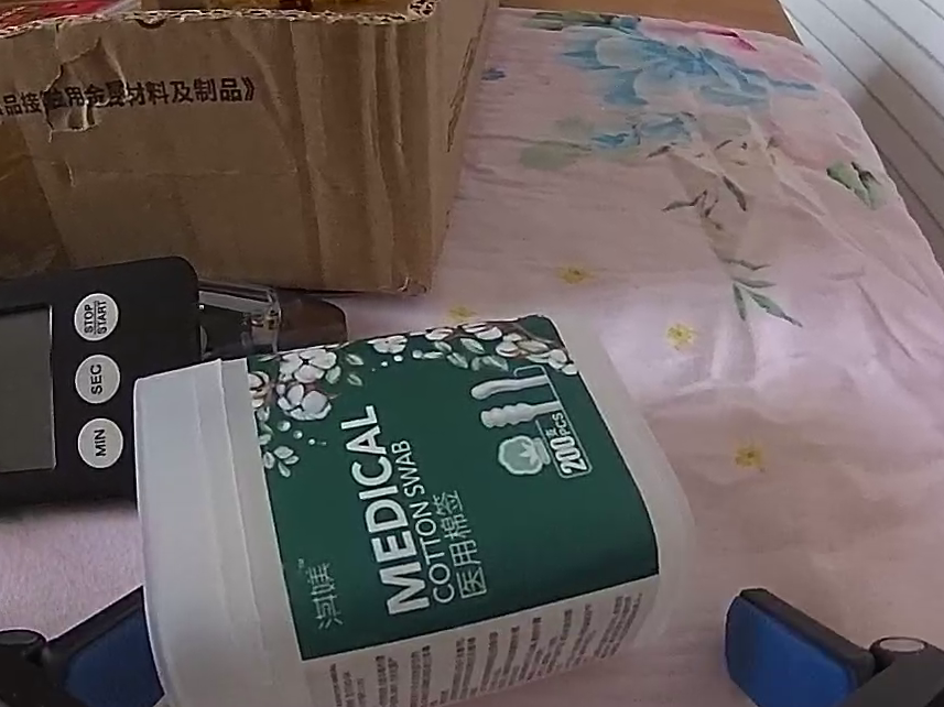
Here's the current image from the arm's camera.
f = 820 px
(1) Compared to 3.9 centimetres, is the cotton swab box at pixel x=420, y=518 wider? (Y/N)
Solution: Y.
(2) nearer the camera? the cotton swab box at pixel x=420, y=518 or the black timer
Solution: The cotton swab box.
(3) Looking at this photo, what's the depth of the cardboard box at pixel x=225, y=144? No need to be exact.
Solution: About 17 centimetres.
